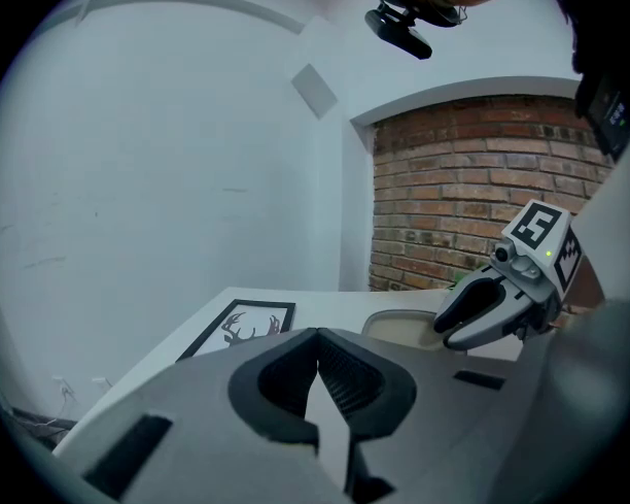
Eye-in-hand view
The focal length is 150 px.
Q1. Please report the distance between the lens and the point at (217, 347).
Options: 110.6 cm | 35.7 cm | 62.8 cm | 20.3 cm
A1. 20.3 cm

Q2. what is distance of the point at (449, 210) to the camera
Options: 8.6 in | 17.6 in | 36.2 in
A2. 17.6 in

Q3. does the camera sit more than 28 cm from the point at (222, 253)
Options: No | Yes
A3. Yes

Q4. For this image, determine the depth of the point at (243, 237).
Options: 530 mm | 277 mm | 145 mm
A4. 530 mm

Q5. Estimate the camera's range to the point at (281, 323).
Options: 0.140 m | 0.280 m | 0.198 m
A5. 0.280 m

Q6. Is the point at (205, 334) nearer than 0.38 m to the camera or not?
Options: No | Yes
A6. Yes

